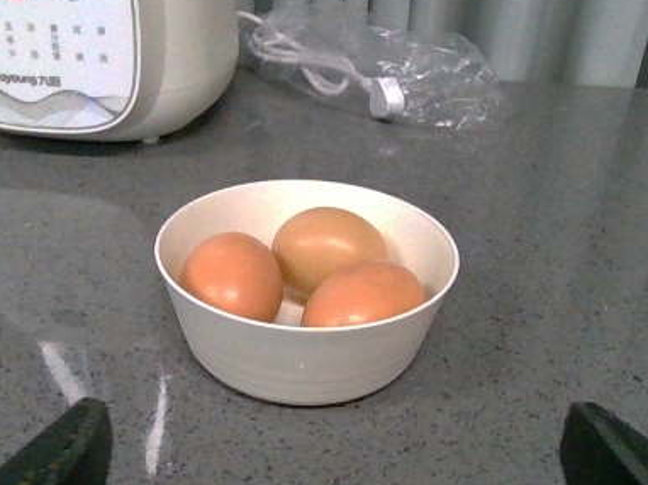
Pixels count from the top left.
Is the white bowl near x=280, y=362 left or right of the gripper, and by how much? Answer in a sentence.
The lateral offset of the white bowl near x=280, y=362 from the gripper fingertips is 0.2 inches to the left.
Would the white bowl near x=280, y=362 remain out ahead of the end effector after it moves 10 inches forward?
no
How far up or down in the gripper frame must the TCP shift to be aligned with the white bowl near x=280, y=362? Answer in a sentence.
The up/down offset of the white bowl near x=280, y=362 from the tool axis, in the gripper's own frame, is 2.8 inches down.
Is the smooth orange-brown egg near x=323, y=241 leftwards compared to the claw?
no
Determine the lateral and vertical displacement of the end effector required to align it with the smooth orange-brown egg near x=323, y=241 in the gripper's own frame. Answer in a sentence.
The alignment correction needed for the smooth orange-brown egg near x=323, y=241 in the gripper's own frame is 0.5 inches to the right and 2.4 inches down.
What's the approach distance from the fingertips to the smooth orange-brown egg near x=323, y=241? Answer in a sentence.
The axial distance from the jaws to the smooth orange-brown egg near x=323, y=241 is 6.8 inches.
